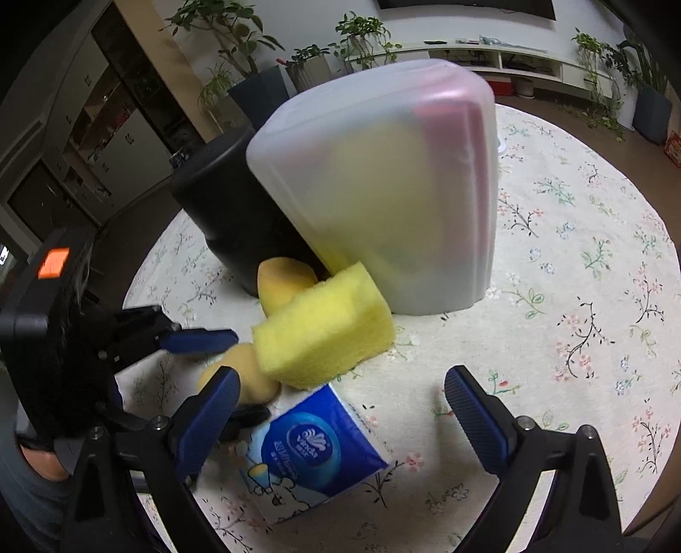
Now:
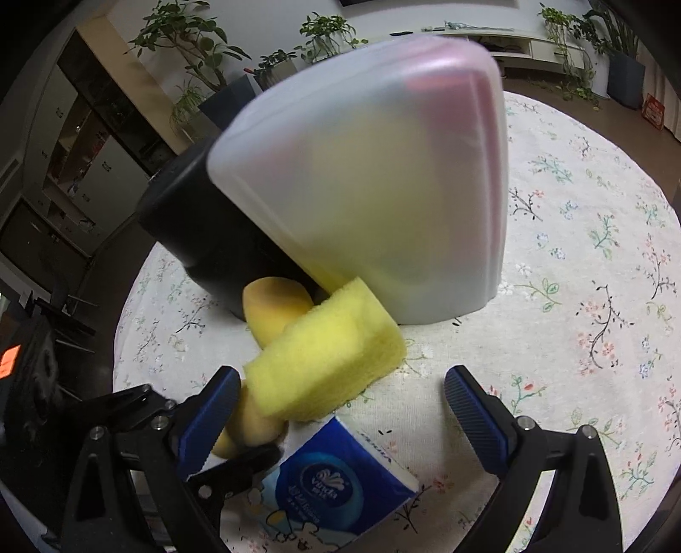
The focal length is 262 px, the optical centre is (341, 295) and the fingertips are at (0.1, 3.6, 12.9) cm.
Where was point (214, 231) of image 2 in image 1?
[240, 210]
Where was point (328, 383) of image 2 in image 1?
[323, 350]
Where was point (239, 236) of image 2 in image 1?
[260, 218]
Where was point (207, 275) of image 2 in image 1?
[227, 250]
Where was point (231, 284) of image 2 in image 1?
[248, 260]
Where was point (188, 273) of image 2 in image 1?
[210, 246]
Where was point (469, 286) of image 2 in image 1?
[458, 285]
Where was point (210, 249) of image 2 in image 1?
[232, 227]
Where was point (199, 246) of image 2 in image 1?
[222, 223]
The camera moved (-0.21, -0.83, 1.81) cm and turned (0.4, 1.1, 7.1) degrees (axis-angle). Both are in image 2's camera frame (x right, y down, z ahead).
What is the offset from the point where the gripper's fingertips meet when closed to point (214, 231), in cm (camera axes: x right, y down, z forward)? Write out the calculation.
Match in image 1: (240, 210)
Lens distortion: too large to triangulate
Depth by eye ≈ 12.4 cm
Right of the camera ≈ -6.7 cm
Down from the camera ≈ -3.4 cm
From the fingertips = (right, down, depth) - fingertips = (-6.7, -3.4, 12.4) - (0.1, 3.6, 12.9) = (-6.8, -7.0, -0.5) cm
Between the fingers? no
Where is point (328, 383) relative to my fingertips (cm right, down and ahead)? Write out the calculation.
Match in image 1: (323, 350)
Lens distortion: too large to triangulate
Depth by eye ≈ 9.6 cm
Right of the camera = (x - centre x) * depth / focal length = (328 - 341) * 9.6 / 262 = -0.5 cm
Down from the camera = (y - centre y) * depth / focal length = (383 - 295) * 9.6 / 262 = 3.2 cm
From the fingertips = (right, down, depth) - fingertips = (-0.5, 3.2, 9.6) - (0.1, 3.6, 12.9) = (-0.6, -0.4, -3.3) cm
Between the fingers? maybe
